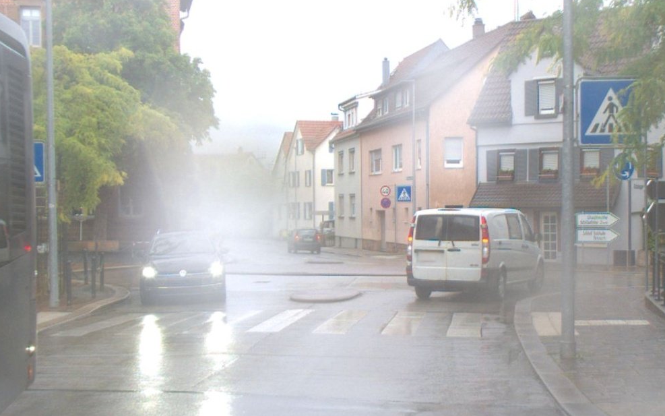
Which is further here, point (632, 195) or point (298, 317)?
point (632, 195)

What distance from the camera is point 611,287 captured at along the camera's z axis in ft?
132

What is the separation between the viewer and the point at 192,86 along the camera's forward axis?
147ft

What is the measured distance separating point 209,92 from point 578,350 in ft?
111

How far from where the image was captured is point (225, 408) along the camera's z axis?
373 inches

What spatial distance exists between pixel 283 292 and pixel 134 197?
2299 cm

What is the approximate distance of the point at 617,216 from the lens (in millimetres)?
39954

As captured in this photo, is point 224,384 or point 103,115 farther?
point 103,115

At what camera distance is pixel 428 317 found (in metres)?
18.4

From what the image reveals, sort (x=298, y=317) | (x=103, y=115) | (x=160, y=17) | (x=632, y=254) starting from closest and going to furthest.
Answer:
(x=298, y=317) < (x=103, y=115) < (x=632, y=254) < (x=160, y=17)

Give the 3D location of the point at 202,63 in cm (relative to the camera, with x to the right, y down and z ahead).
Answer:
(-535, -564, 4498)

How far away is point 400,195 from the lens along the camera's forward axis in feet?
175

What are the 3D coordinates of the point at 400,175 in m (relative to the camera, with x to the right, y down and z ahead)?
(3.66, -1.66, 58.67)

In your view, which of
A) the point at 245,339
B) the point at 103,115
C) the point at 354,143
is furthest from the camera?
the point at 354,143

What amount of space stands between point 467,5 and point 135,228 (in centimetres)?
3700

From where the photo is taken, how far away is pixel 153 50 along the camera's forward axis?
141 ft

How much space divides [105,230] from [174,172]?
14.0 feet

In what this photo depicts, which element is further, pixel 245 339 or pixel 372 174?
pixel 372 174

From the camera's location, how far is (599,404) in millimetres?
9334

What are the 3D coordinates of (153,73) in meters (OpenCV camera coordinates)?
(-6.91, -4.98, 42.51)

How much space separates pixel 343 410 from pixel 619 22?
8.32 meters

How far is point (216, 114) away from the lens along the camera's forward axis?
1845 inches

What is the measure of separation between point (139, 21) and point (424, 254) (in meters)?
25.2
